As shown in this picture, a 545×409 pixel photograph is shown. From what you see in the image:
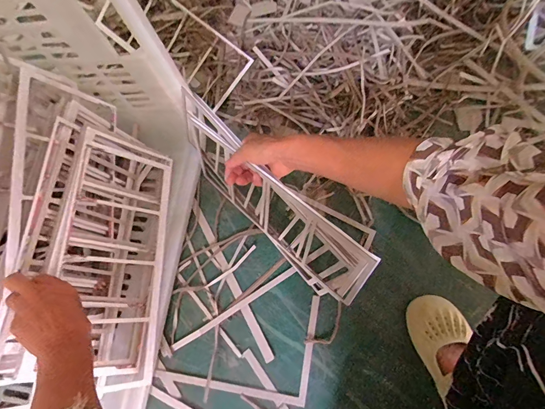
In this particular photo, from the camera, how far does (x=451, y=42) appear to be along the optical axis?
30.51 inches

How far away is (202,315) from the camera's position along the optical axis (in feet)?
1.901

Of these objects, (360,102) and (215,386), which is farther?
(360,102)

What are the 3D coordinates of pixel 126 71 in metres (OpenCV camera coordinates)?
(-0.248, -0.227, 0.535)

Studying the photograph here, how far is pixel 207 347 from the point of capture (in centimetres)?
56.0

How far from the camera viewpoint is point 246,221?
63.3 centimetres

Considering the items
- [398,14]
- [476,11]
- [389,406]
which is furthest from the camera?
[476,11]

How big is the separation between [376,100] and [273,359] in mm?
552

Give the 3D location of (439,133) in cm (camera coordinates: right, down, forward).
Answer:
(38.5, -16.4, 72.3)

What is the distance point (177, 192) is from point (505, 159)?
54.5cm

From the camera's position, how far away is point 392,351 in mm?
563

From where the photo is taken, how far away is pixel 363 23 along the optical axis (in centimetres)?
67.8

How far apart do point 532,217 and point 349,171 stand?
7.12 inches

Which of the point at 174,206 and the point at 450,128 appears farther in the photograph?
the point at 450,128

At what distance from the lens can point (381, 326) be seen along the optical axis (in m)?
0.574

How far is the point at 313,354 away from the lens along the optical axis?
1.802 ft

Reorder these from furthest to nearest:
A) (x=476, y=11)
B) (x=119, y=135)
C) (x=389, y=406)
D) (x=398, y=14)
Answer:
1. (x=476, y=11)
2. (x=398, y=14)
3. (x=119, y=135)
4. (x=389, y=406)

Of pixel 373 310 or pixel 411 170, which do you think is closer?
pixel 411 170

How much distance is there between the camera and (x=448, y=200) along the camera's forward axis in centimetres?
28.2

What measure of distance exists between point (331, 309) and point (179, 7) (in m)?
0.742

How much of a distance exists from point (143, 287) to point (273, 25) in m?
0.609

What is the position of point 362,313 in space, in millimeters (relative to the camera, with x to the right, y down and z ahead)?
(166, 201, 577)

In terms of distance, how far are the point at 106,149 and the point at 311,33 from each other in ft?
1.622
